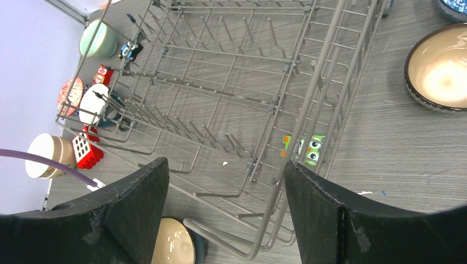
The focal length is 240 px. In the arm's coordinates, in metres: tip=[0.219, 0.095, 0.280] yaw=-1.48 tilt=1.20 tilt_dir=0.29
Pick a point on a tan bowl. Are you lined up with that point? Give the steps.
Tan bowl: at (435, 72)
Spot straight below the gripper: (305, 188)
Offset right in the picture ≈ 0.190 m
Offset up in the picture ≈ 0.147 m
Picture right, in the arm's axes = (cos(yaw), sin(yaw)) = (cos(-1.48), sin(-1.48)) = (0.091, -0.996)
Picture up, in the arm's axes = (-sin(yaw), cos(yaw)) = (0.996, 0.091)
Move = offset right · picture right + offset up · picture up = 0.190 · (0.091, -0.996) + 0.147 · (0.996, 0.091) = (0.164, -0.176) m
New position = tip + move = (0.219, 0.095) + (0.164, -0.176) = (0.383, -0.081) m
Length of the move = √(0.164² + (-0.176)²) = 0.241 m
Lined up (within 0.02 m)? 0.241 ≥ 0.02, so no
